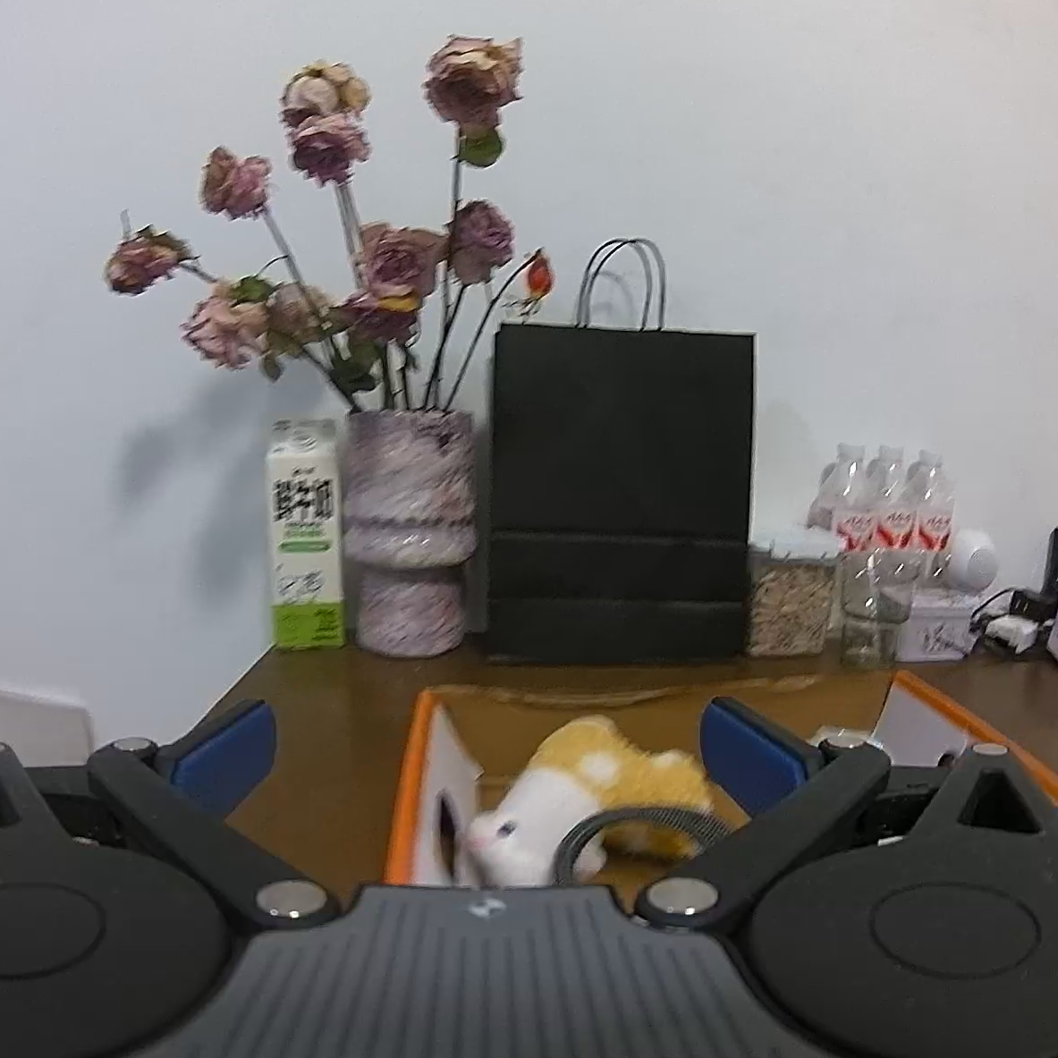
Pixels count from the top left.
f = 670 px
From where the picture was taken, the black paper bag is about 62.1 cm away.
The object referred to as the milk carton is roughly 23.5 cm long.
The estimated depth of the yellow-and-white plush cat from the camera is 31.8 cm.
